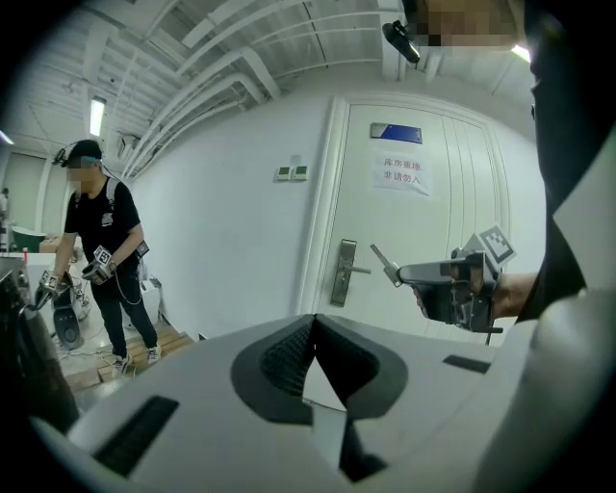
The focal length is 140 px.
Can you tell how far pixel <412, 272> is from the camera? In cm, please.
Roughly 19.3 cm

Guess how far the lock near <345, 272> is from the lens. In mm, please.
Roughly 693 mm

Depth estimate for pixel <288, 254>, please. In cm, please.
Roughly 80.2 cm

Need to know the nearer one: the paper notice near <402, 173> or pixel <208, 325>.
The paper notice near <402, 173>

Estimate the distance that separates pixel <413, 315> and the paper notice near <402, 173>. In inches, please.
Roughly 28.0 in

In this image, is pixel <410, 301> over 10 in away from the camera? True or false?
True

